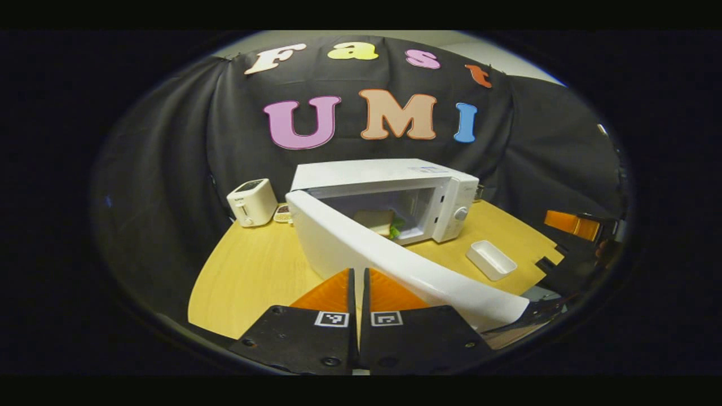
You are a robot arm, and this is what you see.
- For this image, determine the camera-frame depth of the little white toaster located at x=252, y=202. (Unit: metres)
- 0.523 metres or so.
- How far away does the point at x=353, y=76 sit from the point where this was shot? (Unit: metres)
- Depth: 0.571 metres.
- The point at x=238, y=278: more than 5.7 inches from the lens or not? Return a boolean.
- true
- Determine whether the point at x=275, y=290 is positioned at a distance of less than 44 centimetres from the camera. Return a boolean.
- true
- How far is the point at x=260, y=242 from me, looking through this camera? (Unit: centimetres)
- Depth: 48.3 centimetres.
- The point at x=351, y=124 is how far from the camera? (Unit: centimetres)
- It's about 66.1 centimetres away.
